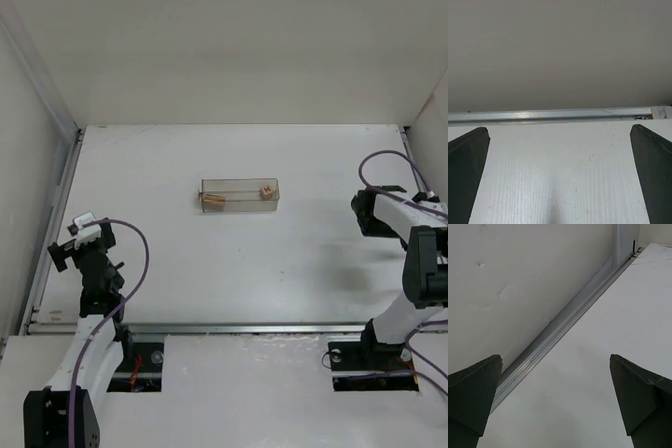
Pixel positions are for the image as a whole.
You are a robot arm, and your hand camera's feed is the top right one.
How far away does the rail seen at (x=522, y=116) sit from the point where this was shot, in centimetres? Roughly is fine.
Relative to the camera, the rail seen at (x=522, y=116) sits at a depth of 33 centimetres.

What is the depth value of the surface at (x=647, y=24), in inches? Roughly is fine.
In camera coordinates, the surface at (x=647, y=24) has a depth of 10 inches.

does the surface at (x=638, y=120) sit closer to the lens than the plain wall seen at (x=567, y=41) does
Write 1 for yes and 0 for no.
0

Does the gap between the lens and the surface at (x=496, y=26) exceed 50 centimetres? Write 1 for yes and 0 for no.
0

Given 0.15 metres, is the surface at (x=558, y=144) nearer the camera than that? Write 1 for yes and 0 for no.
0

